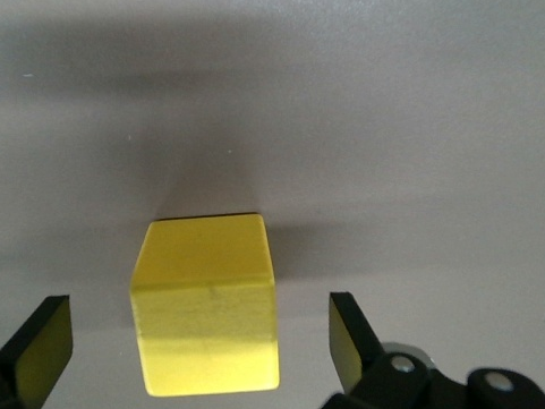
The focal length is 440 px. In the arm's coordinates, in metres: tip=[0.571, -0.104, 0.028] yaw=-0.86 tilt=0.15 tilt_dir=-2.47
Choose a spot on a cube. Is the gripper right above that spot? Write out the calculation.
Cube: at (204, 305)
Where the gripper would land: (200, 301)
Offset right in the picture ~ 0.003 m
Offset up in the picture ~ 0.009 m
Picture right, in the arm's axes = (cos(yaw), sin(yaw)) = (cos(-0.86), sin(-0.86)) = (0.652, -0.758)
Picture up, in the arm's axes = (-sin(yaw), cos(yaw)) = (0.758, 0.652)
Move = offset right * picture right + offset up * picture up = 0.003 * (0.652, -0.758) + 0.009 * (0.758, 0.652) = (0.009, 0.004) m
Target = tip + move = (0.571, -0.104) + (0.009, 0.004) = (0.580, -0.100) m
Distance to move = sqrt(0.009**2 + 0.004**2) = 0.010 m
Lined up (within 0.02 m)? 0.010 < 0.02, so yes
